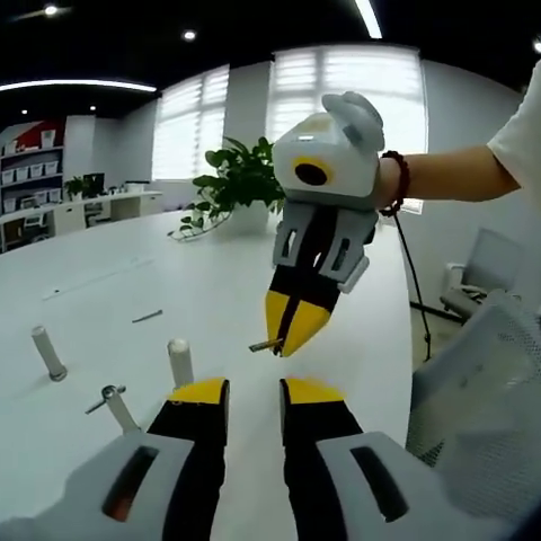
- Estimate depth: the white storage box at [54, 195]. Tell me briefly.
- Maybe 132.5 inches.
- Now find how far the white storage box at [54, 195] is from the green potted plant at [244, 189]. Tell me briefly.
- Best guess: 191.4 inches.
